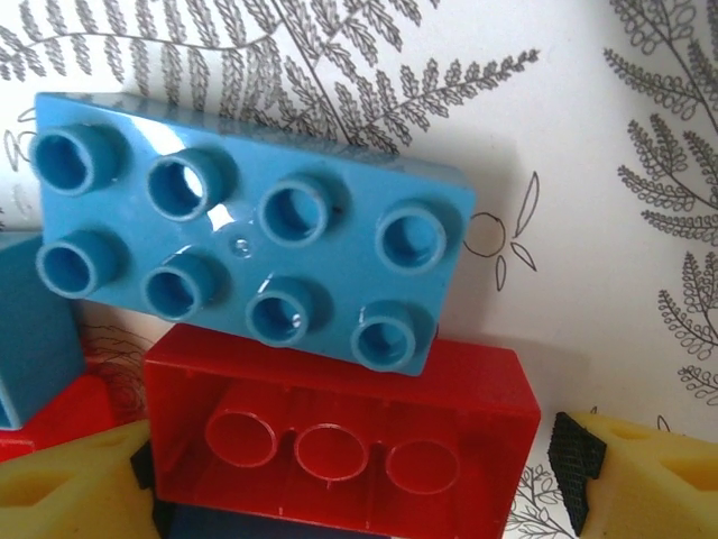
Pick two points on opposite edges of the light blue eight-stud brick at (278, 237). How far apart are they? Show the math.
True size ≈ 6.0 cm
Endpoints: (41, 183), (452, 278)
Size in pixels = √((452 - 41)² + (278 - 183)²) = 422 px
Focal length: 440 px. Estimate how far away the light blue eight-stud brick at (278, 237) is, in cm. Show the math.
Depth = focal length · true size / size in pixels = 440 · 6.0 / 422 = 6.3 cm
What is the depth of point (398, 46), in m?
0.071
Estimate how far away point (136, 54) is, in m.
0.075
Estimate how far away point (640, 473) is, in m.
0.066
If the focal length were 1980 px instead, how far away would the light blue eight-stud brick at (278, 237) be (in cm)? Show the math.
Depth = focal length · true size / size in pixels = 1980 · 6.0 / 422 = 28.2 cm
